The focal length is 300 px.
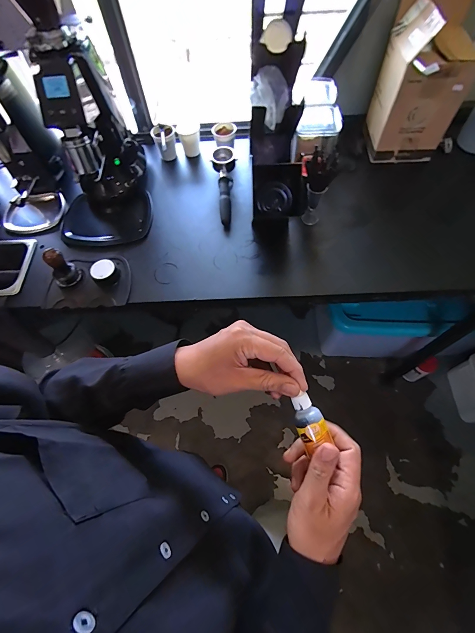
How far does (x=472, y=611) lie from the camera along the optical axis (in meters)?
1.151

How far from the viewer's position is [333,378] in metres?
1.555

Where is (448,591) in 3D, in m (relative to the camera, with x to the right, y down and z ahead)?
(0.819, 1.067, 1.176)

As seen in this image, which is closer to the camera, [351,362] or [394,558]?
[394,558]

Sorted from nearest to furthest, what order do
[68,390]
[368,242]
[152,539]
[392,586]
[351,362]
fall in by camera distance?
[152,539] → [68,390] → [368,242] → [392,586] → [351,362]

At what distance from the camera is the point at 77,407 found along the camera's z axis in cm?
34.9

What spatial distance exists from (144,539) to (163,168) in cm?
100.5

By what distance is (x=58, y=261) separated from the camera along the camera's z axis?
69.4cm

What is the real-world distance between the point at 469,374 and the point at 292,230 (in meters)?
1.180

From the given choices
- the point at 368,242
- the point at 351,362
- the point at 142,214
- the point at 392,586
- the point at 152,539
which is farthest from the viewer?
the point at 351,362

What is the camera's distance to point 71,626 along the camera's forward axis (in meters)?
0.157

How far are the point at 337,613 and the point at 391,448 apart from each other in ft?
2.202

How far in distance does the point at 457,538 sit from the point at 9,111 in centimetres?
209.7

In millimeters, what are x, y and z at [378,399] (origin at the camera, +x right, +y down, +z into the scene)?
(707, 418, 1519)

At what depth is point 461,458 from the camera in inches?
55.35

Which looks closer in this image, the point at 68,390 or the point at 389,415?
the point at 68,390

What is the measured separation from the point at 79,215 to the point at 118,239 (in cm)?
15.8

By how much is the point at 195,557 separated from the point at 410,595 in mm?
1434

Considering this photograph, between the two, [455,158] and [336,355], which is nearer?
[455,158]

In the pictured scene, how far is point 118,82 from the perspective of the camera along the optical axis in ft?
4.248

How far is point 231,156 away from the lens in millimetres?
858

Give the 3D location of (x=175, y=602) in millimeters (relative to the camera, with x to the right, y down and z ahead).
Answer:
(-46, 213, 226)

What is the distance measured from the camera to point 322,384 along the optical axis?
1.560 meters
